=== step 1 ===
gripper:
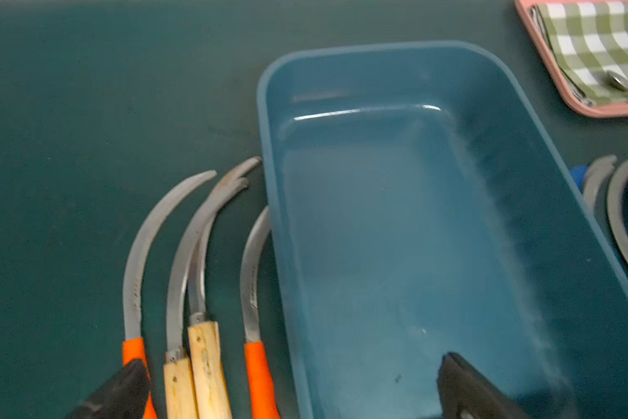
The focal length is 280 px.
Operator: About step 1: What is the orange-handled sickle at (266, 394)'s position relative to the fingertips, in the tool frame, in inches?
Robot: It needs 0.5in left, 4.9in down and 3.1in forward.
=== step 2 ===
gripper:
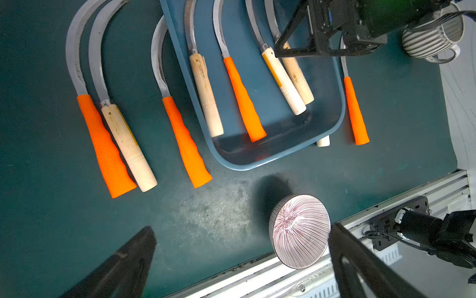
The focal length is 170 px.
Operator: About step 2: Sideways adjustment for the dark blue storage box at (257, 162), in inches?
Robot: Maybe 1.2in right.
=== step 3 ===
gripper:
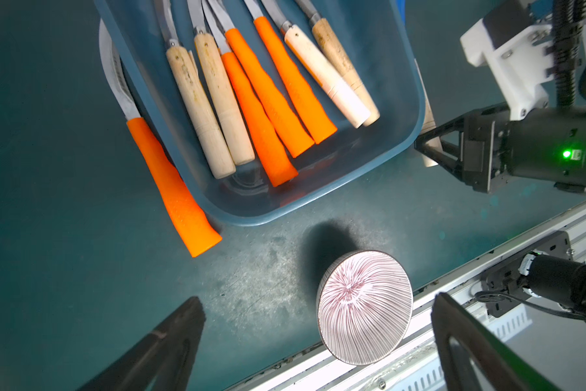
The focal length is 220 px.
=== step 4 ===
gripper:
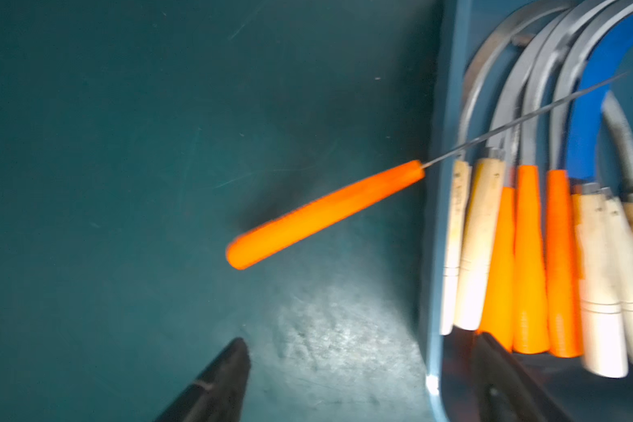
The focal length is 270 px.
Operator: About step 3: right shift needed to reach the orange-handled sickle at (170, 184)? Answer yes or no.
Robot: no
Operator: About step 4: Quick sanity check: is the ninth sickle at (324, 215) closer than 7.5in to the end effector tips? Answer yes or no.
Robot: yes
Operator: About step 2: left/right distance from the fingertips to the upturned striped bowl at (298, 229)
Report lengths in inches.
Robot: Maybe 4.7in right.
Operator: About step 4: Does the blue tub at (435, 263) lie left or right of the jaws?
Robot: The answer is right.
